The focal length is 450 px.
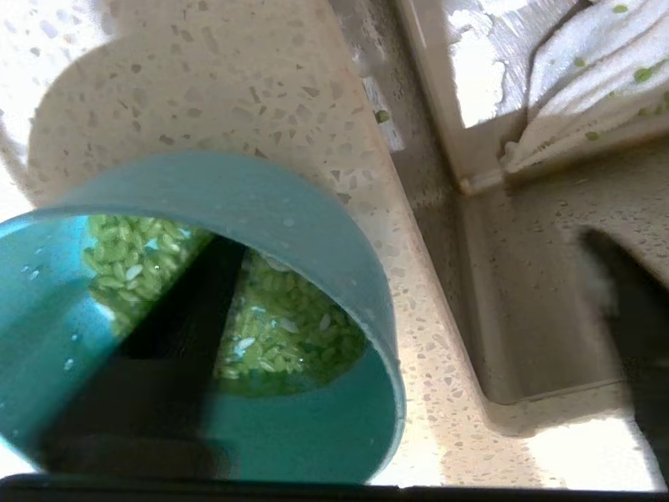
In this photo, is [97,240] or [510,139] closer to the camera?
[97,240]

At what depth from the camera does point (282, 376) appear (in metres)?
0.169

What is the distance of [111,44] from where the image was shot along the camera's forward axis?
11.5 cm

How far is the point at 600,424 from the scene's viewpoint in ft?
0.586

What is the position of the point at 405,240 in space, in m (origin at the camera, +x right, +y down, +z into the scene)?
(0.023, -0.004, 0.140)

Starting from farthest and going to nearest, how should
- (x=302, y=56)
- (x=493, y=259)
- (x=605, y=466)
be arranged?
(x=493, y=259), (x=605, y=466), (x=302, y=56)

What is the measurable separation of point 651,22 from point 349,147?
0.820 ft

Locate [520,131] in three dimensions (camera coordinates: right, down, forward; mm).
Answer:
(130, -83, 299)

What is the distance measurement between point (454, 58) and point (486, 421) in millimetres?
220

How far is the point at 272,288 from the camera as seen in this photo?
0.153m

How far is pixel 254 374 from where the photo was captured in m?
0.171

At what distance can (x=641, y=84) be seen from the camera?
0.867ft

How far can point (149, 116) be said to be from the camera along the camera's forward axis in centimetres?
12.5

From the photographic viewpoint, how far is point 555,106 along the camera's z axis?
0.916ft

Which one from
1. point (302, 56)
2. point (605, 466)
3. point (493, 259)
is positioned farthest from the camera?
point (493, 259)

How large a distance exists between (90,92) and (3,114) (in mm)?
27

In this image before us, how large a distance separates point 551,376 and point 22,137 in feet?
0.713

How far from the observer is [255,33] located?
11.1cm

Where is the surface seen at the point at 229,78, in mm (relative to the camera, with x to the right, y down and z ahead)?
(-27, -44, 117)

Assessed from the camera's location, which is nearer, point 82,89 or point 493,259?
point 82,89

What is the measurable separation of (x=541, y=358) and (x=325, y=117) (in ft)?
0.528

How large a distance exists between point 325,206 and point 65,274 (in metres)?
0.088

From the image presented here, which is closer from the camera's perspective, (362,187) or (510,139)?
(362,187)
